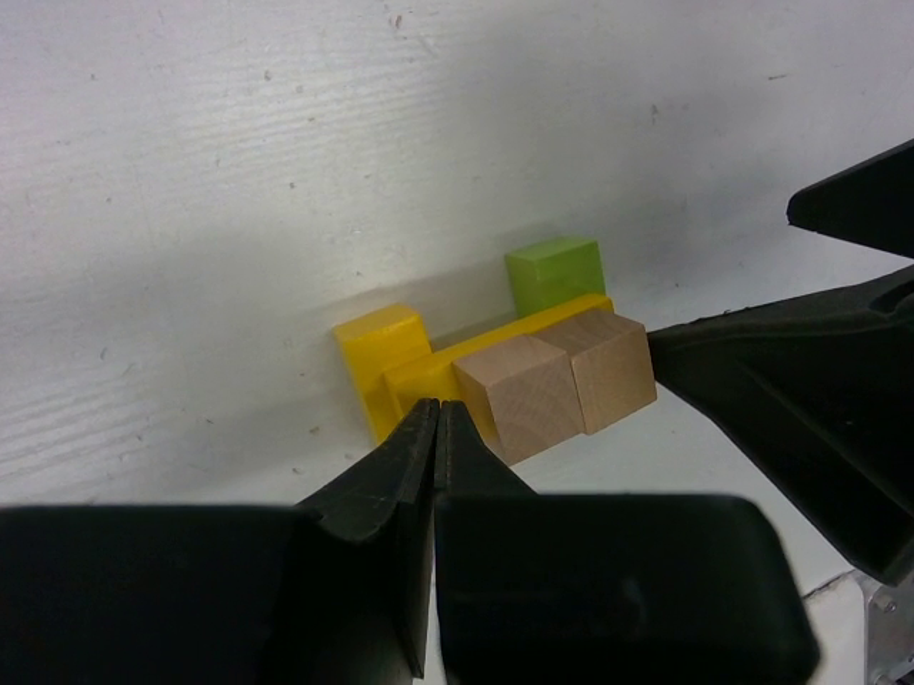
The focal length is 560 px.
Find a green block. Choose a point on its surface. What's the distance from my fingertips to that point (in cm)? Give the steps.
Where the fingertips would meet: at (435, 439), depth ≈ 14.8 cm
Green block: at (556, 273), depth ≈ 18.3 cm
Forward = object depth - fingertip depth = 18.3 - 14.8 = 3.5 cm
Right of the fingertips ≈ 3.8 cm
Down from the fingertips ≈ -4.9 cm
Distance = √(forward² + right² + down²) = √(3.5² + 3.8² + (-4.9)²) = 7.1 cm
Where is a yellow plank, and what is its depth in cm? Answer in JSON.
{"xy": [430, 374], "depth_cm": 16.2}
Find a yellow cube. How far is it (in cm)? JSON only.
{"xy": [379, 344], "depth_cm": 16.7}
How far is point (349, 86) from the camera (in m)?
0.17
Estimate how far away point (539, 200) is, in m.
0.20
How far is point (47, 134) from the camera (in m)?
0.15
